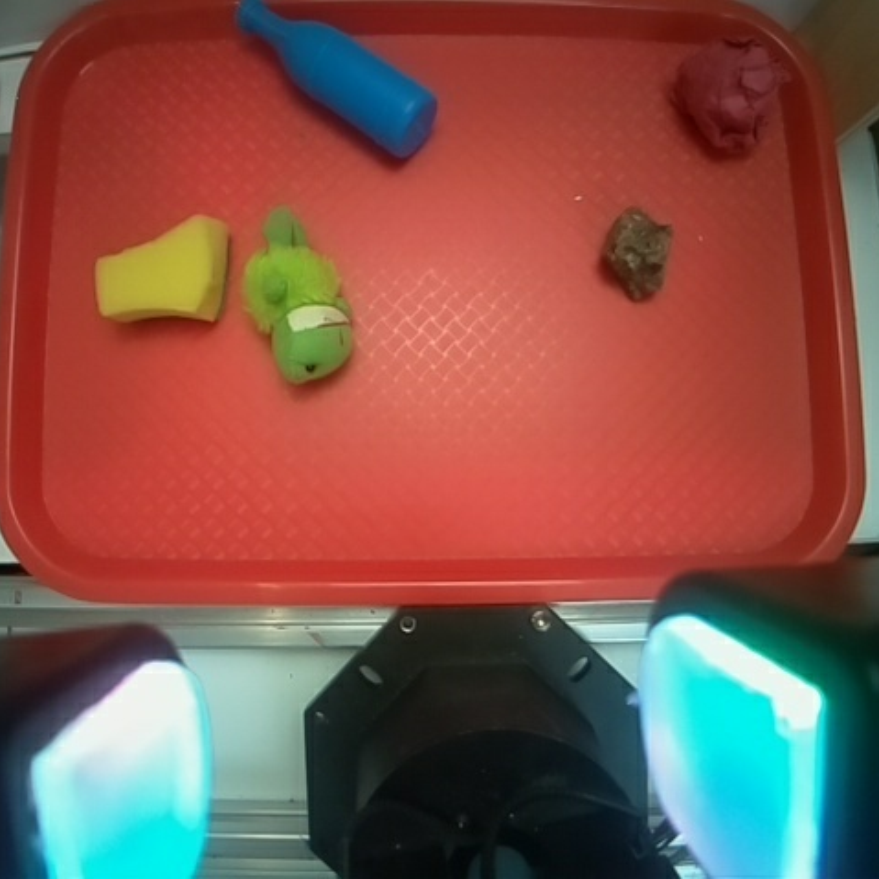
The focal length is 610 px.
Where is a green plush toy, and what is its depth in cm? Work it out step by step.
Pixel: (300, 301)
Endpoints: (251, 319), (336, 274)
Apparent size = √((336 − 251)² + (319 − 274)²) = 96 px
Actual size ≈ 4.3 cm
Distance from the camera = focal length × actual size ÷ apparent size = 610 × 4.3 ÷ 96 = 27.3 cm
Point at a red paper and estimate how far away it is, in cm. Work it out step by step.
Pixel: (725, 90)
Endpoints: (699, 137), (751, 38)
Apparent size = √((751 − 699)² + (137 − 38)²) = 112 px
Actual size ≈ 4.9 cm
Distance from the camera = focal length × actual size ÷ apparent size = 610 × 4.9 ÷ 112 = 26.7 cm
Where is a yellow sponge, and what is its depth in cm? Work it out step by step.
Pixel: (162, 268)
Endpoints: (94, 268), (226, 268)
Apparent size = 226 − 94 = 132 px
Actual size ≈ 6.3 cm
Distance from the camera = focal length × actual size ÷ apparent size = 610 × 6.3 ÷ 132 = 29.1 cm
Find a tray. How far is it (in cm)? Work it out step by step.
Pixel: (514, 476)
Endpoints: (0, 301), (852, 301)
Apparent size = 852 − 0 = 852 px
Actual size ≈ 41.2 cm
Distance from the camera = focal length × actual size ÷ apparent size = 610 × 41.2 ÷ 852 = 29.5 cm
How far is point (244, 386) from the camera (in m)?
0.290
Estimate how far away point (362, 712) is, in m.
0.270
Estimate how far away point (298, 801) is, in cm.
28.2
